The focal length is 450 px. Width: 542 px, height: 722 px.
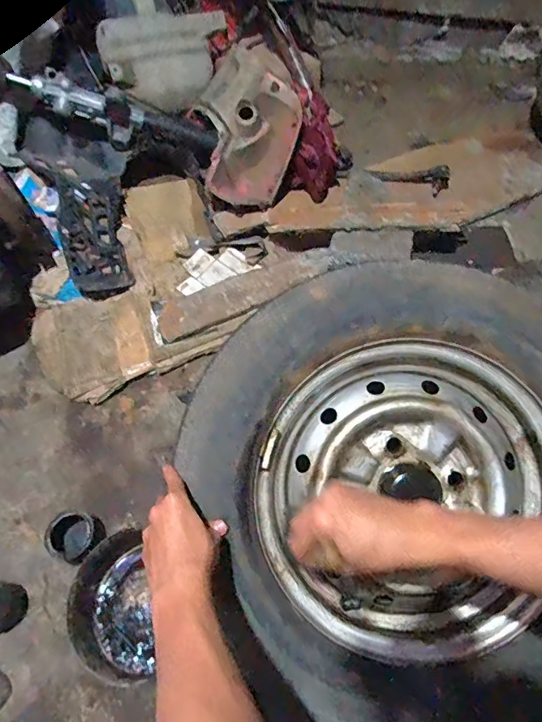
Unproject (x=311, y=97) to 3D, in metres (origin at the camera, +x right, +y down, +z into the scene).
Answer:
(0.095, -0.625, 1.075)

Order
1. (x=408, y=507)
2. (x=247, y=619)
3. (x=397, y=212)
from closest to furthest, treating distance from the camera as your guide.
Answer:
(x=408, y=507) → (x=247, y=619) → (x=397, y=212)

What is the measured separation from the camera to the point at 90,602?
0.624m

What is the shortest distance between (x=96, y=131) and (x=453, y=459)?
1009 mm

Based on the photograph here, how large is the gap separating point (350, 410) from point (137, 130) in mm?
871

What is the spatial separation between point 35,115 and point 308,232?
0.701 metres

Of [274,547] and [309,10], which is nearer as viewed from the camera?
[274,547]

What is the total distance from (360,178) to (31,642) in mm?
1066

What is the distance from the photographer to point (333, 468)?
0.523 metres

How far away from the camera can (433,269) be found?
53.2 centimetres

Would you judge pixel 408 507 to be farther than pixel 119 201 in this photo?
No

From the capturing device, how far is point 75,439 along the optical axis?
32.90 inches

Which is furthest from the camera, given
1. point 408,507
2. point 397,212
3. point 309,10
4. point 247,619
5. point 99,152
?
point 309,10

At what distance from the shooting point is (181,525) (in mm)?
431

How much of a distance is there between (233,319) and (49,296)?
1.382 ft

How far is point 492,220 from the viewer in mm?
1075

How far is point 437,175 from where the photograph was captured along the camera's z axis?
107.7 centimetres

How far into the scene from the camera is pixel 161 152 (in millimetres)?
1081

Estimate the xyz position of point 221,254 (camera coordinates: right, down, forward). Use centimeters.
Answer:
(-11.0, -23.9, 101.7)

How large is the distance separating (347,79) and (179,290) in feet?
3.159

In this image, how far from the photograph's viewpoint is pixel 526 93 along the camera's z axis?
4.499 ft

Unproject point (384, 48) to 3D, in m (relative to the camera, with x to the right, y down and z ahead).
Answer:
(0.354, -0.970, 1.406)

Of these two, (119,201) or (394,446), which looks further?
(119,201)
